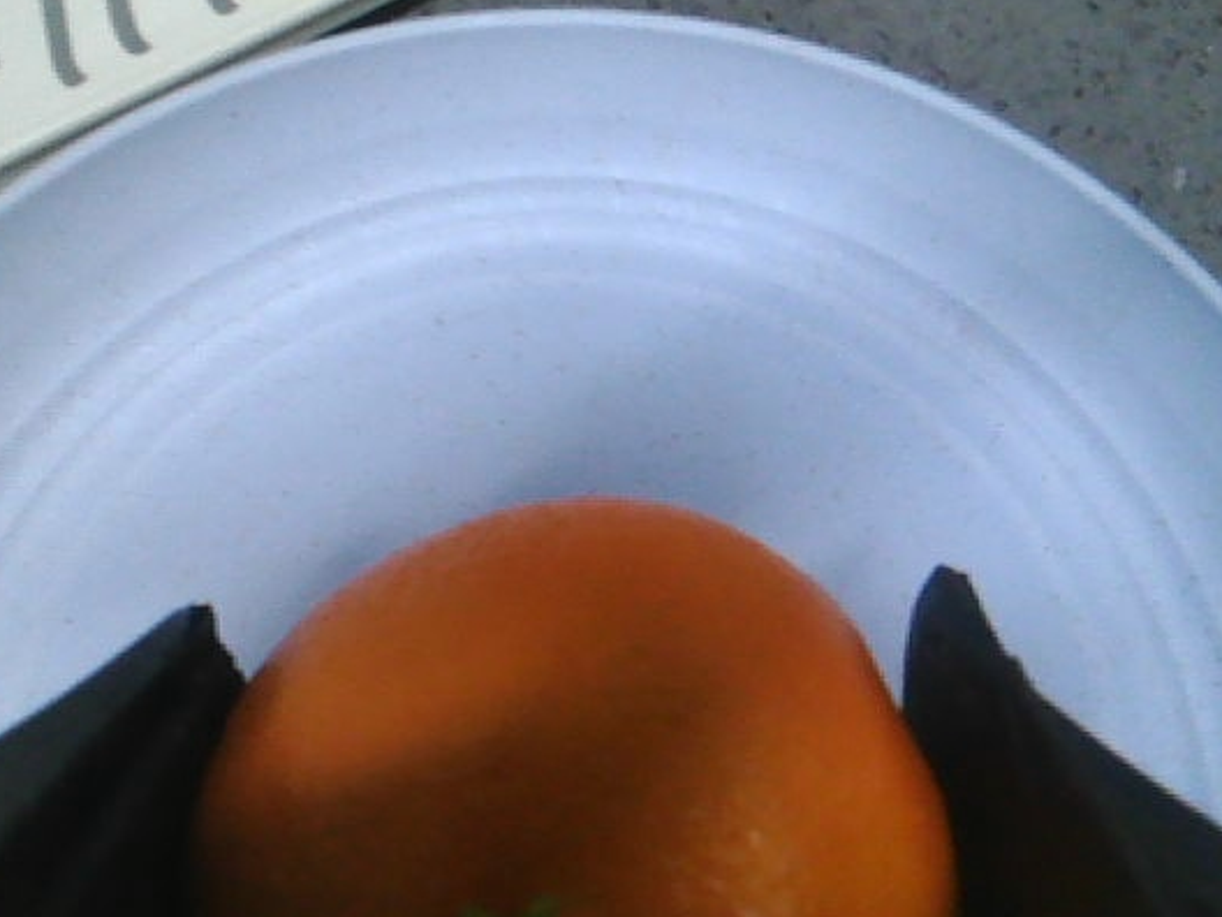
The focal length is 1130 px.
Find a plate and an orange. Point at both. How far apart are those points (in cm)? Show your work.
Plate: at (403, 279), depth: about 18.2 cm
Orange: at (579, 758), depth: about 8.7 cm
Offset across the image: about 6.0 cm
Depth offset = 18.2 - 8.7 = 9.5 cm
Straight-line distance = sqrt(offset across the image^2 + depth offset^2) = sqrt(6.0^2 + 9.5^2) = 11.2 cm
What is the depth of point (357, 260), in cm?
18.1
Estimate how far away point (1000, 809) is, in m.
0.093
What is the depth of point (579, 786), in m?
0.086
